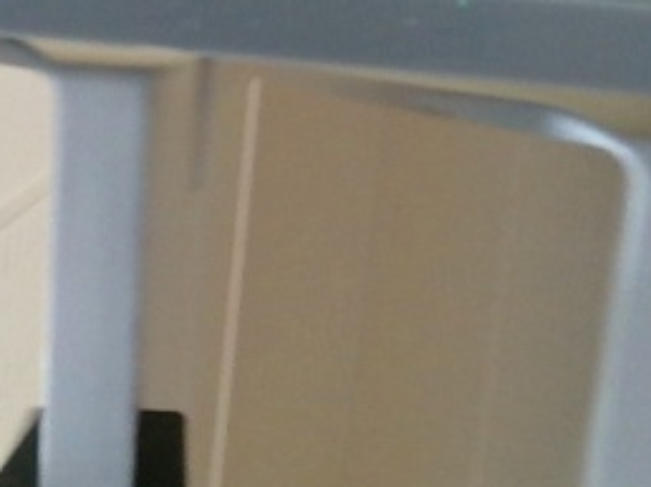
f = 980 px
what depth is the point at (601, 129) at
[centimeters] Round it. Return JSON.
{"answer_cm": 13}
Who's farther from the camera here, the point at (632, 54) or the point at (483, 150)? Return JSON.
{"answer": "point at (483, 150)"}
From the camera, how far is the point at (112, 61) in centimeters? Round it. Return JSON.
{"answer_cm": 11}
